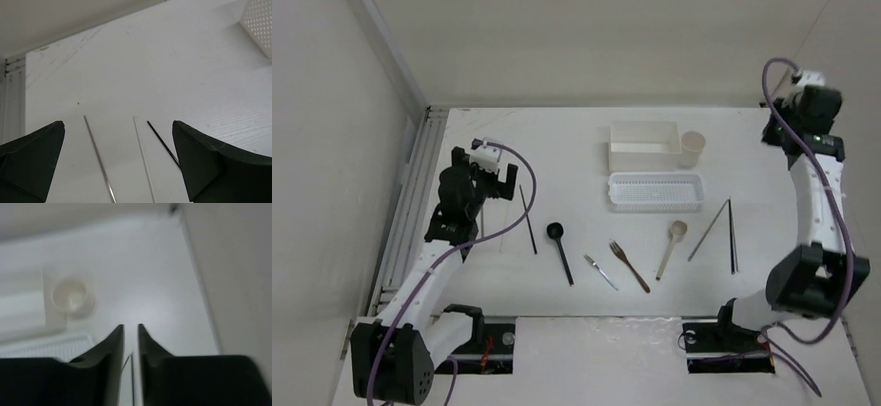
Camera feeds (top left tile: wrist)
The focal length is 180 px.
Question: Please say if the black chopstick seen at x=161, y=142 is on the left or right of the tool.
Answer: Confirmed: right.

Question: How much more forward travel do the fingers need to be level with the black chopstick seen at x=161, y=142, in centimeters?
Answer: The black chopstick seen at x=161, y=142 is 7.4 centimeters ahead.

